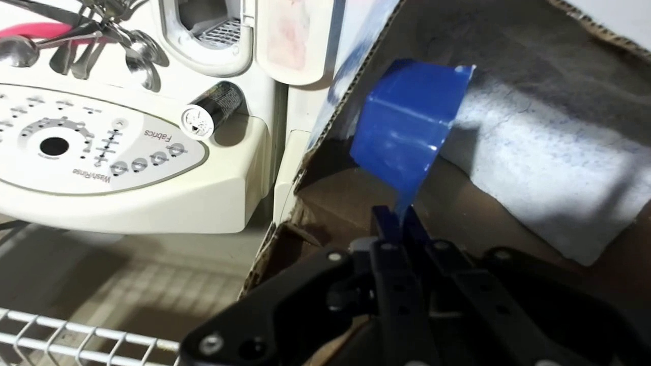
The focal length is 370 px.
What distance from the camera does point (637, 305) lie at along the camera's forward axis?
9.7 cm

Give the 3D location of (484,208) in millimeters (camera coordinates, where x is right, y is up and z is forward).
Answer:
(160, -23, 381)

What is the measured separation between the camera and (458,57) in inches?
13.17

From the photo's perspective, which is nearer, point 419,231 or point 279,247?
point 419,231

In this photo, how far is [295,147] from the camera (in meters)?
0.504

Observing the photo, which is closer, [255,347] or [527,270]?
[255,347]

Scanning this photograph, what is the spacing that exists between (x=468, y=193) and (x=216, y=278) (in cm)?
56.0

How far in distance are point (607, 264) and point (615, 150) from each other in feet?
0.340

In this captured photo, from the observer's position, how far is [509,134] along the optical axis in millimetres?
376

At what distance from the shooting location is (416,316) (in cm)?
8.6

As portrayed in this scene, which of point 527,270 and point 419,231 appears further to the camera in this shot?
point 419,231

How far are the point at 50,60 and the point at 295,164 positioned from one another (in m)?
0.350

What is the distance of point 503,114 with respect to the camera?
0.370m

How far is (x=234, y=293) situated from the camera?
74.8cm

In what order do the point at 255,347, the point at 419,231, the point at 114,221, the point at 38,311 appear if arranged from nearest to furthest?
the point at 255,347, the point at 419,231, the point at 114,221, the point at 38,311

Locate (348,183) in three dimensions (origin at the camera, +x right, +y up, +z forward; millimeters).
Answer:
(15, 1, 278)

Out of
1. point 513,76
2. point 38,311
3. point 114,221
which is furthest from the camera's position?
point 38,311

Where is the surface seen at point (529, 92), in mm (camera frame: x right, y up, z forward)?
(187, 87, 348)

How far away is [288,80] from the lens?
45.2 cm

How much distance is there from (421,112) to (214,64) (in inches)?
14.76

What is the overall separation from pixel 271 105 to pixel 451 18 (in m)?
0.256

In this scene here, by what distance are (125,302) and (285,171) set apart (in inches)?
18.04

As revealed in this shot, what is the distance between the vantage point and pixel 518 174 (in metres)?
0.382
